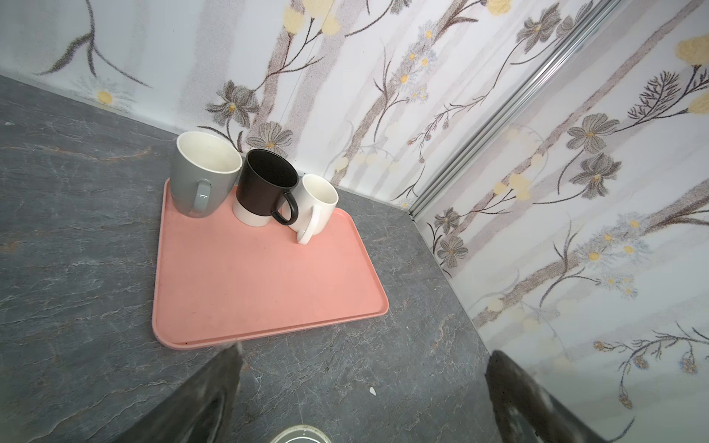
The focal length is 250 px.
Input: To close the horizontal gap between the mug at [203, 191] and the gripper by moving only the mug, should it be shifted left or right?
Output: right
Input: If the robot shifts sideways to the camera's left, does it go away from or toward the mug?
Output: toward
